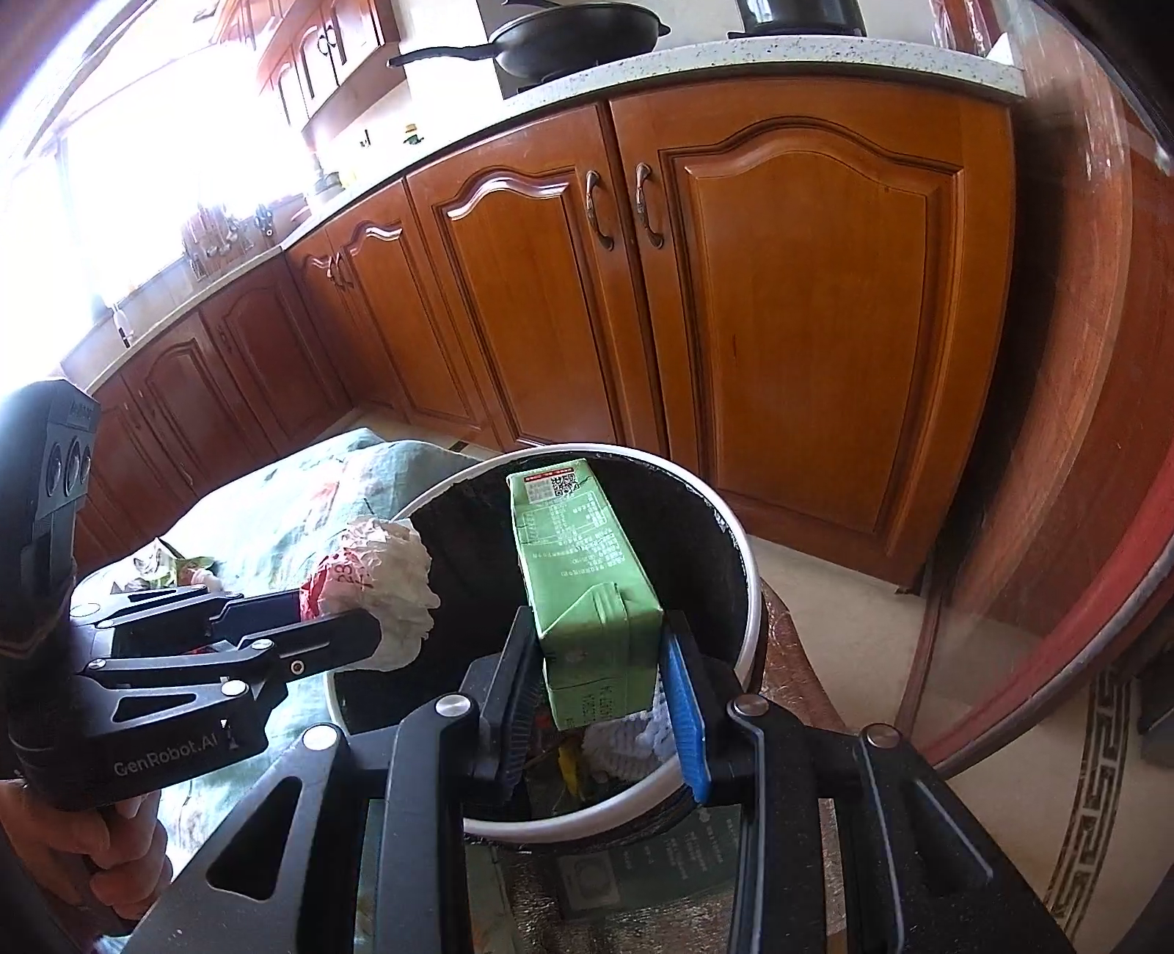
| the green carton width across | 3.2 cm |
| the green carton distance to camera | 11.4 cm |
